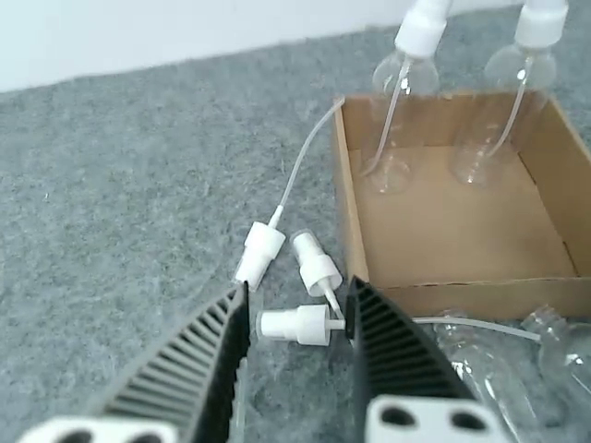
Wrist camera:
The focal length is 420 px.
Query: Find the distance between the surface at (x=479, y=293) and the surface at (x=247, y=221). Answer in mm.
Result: about 183 millimeters
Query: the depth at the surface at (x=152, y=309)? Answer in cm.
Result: about 29.3 centimeters
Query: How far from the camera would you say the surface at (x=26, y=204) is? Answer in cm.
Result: about 36.4 centimeters
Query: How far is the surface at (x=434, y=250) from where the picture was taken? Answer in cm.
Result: about 32.2 centimeters
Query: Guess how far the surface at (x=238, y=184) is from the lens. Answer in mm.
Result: about 369 millimeters
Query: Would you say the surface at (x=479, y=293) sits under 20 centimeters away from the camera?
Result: no
